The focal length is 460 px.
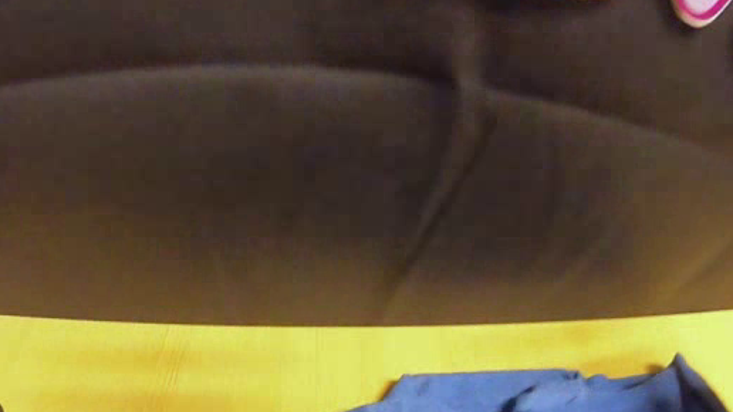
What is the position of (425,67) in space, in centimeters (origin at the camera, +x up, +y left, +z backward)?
(7.5, -2.9, -20.6)

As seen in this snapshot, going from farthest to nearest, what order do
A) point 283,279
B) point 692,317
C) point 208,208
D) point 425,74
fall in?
point 692,317, point 283,279, point 208,208, point 425,74

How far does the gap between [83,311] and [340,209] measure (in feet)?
0.90

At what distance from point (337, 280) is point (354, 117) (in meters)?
0.15

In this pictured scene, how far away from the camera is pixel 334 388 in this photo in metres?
0.33

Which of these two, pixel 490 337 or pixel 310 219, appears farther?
pixel 490 337

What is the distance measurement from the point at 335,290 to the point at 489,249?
12.1 centimetres

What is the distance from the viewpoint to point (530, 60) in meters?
0.20

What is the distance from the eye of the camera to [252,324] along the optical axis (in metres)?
0.38

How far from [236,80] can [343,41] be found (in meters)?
0.06

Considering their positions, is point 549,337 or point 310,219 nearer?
point 310,219

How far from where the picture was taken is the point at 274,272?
1.039ft

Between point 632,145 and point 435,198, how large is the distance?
5.07 inches

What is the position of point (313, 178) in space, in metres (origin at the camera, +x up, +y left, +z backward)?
(0.018, 0.029, -0.252)

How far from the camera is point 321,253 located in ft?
0.99

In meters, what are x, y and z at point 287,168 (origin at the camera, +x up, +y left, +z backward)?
(0.024, 0.042, -0.245)

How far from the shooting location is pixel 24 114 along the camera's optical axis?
0.20 meters

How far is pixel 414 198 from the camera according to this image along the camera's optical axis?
0.27m

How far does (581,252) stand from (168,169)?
0.958 ft

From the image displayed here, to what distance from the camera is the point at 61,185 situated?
237 millimetres

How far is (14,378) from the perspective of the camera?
296 mm

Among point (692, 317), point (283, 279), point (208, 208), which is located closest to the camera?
point (208, 208)

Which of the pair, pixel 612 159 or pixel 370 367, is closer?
pixel 612 159
